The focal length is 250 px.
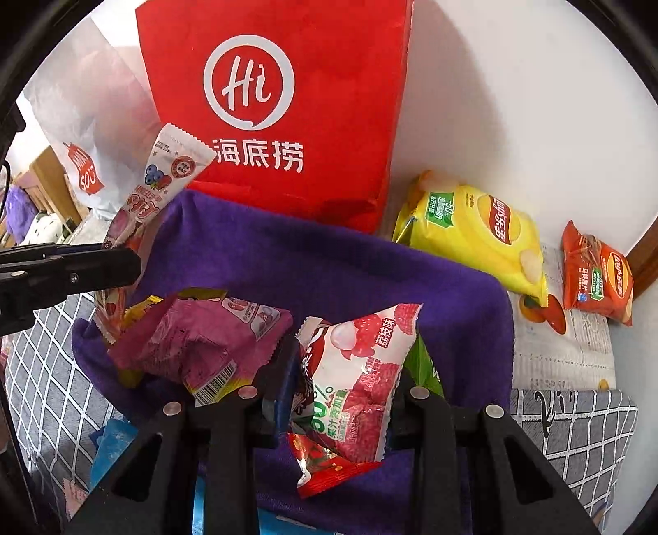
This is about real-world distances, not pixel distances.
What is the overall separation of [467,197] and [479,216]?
0.079 feet

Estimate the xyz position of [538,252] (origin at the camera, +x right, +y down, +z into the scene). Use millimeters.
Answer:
(226, -30, 212)

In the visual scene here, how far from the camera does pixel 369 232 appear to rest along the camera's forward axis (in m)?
0.228

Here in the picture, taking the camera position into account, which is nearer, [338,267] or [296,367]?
[296,367]

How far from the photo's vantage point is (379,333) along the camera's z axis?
0.093m

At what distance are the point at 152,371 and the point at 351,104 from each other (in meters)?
0.209

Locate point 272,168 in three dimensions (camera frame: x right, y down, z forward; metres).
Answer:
(-0.053, -0.095, 0.197)

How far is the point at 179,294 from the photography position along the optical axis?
138mm

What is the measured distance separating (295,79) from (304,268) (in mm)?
152

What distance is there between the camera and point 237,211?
0.226 metres

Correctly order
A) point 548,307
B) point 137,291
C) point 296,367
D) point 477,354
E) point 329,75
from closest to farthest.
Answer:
point 296,367
point 329,75
point 477,354
point 137,291
point 548,307

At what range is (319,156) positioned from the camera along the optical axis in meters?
0.176

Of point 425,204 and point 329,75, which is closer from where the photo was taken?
point 329,75

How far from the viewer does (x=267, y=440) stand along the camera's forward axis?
0.217 feet

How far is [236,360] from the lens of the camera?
0.449 feet

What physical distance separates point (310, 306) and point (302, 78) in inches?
6.71

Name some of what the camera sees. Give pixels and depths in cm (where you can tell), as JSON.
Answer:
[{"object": "cloth", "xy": [329, 268], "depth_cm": 21.8}, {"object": "small red packet", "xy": [325, 465], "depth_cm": 11.9}, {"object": "white-and-red lychee packet", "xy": [362, 346], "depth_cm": 9.1}, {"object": "orange chips bag", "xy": [596, 280]}, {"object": "yellow chips bag", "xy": [485, 235], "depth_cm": 21.1}, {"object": "pink packet", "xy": [206, 338], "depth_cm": 12.5}]

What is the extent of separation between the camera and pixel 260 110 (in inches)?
6.08
